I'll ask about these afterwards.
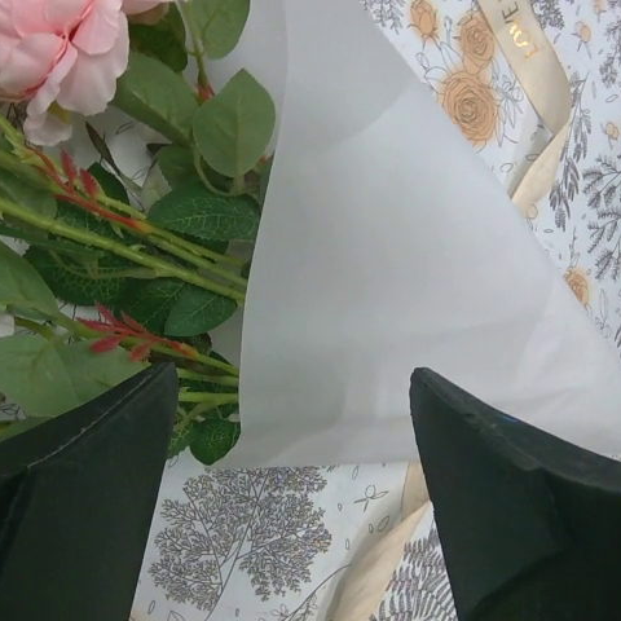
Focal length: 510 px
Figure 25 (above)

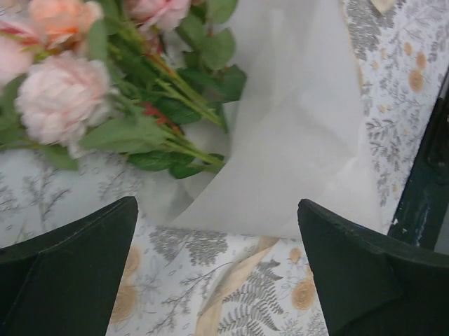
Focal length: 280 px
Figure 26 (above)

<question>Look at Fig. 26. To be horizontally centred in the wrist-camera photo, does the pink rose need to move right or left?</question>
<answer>right</answer>
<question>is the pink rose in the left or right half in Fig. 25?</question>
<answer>left</answer>
